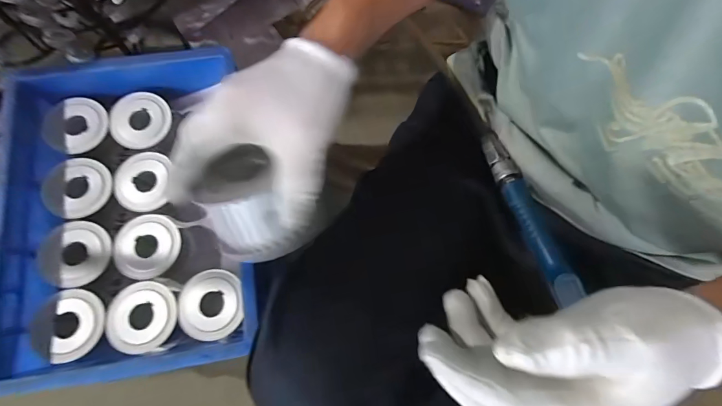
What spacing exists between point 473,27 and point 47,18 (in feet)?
2.597

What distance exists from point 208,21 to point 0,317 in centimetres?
64.9

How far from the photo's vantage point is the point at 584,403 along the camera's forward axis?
173 millimetres

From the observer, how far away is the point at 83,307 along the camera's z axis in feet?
1.476

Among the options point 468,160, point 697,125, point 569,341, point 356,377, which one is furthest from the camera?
point 468,160

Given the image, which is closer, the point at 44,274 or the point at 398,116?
the point at 44,274

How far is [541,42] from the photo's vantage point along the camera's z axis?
0.853 feet

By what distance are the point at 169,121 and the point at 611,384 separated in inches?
22.65

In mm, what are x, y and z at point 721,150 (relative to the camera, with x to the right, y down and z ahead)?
(189, -27, 192)

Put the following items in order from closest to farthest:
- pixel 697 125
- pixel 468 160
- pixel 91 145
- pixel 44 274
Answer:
pixel 697 125, pixel 468 160, pixel 44 274, pixel 91 145

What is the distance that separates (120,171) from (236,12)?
492 millimetres

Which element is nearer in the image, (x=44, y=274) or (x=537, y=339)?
(x=537, y=339)

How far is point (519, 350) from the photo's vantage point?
0.163m

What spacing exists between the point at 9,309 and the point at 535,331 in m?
0.549

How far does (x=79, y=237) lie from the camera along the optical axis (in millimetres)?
475

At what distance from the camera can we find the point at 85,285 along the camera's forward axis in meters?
0.461

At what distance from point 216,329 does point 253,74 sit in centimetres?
33.6

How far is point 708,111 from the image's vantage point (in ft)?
0.619

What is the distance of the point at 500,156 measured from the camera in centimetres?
35.9

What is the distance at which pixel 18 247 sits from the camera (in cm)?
44.4

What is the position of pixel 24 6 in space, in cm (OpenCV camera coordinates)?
(-52.1, -30.4, 57.0)

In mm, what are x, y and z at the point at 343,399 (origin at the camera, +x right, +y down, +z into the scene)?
(-13, 151, 283)

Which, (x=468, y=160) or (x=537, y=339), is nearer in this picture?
(x=537, y=339)
